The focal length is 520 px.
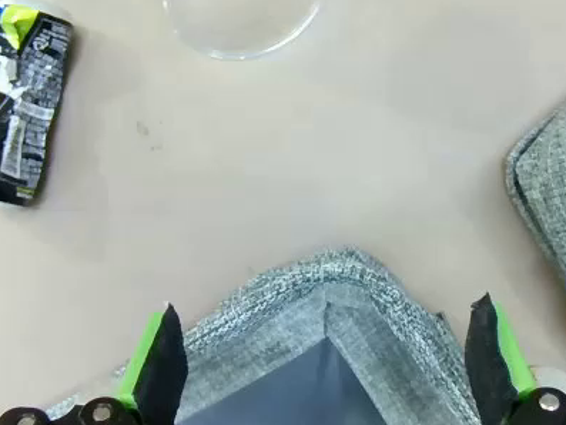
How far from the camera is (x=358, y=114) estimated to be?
24.1 centimetres

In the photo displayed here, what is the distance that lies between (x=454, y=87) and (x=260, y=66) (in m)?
0.096

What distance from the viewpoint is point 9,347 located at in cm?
27.1

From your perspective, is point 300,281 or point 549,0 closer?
point 300,281

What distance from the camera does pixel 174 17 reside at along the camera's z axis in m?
0.262

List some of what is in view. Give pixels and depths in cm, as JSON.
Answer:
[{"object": "dark can", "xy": [10, 106], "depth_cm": 24.1}]

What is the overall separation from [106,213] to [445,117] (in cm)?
17.9

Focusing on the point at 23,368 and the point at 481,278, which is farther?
the point at 23,368

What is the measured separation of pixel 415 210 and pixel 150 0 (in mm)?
182

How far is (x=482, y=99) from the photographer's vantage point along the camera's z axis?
230 millimetres

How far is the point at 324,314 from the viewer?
225mm

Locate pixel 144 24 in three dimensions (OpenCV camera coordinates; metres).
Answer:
(-0.077, -0.103, 0.266)

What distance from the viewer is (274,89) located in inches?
9.83

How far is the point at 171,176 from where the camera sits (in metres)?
0.257

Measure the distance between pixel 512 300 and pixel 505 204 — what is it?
0.045 m

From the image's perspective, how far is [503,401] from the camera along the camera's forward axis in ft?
0.335

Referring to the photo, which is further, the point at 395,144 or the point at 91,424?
the point at 395,144

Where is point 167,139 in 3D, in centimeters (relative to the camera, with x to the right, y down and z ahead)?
(-5.9, -3.7, 25.9)
